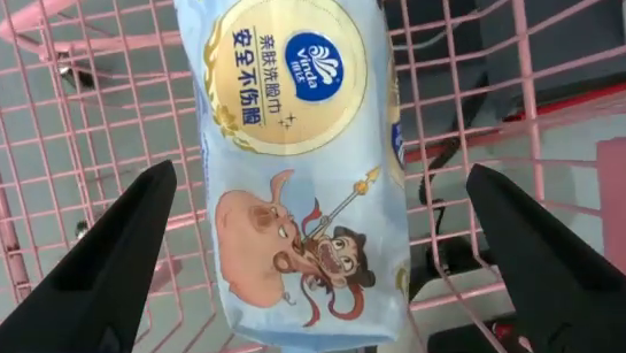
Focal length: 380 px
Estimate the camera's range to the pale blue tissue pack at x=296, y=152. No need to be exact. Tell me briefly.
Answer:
0.13 metres from the camera.
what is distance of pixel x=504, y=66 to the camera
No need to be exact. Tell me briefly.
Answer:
The depth is 0.33 metres.
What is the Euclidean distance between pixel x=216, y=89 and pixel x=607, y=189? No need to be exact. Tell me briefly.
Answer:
About 0.14 metres, straight-line.
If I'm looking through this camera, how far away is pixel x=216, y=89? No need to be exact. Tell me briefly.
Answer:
Around 0.13 metres.
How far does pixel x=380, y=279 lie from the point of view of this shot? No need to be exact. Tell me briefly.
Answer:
Depth: 0.13 metres.
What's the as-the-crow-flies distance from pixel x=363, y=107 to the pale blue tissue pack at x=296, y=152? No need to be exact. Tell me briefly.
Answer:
~0.03 metres
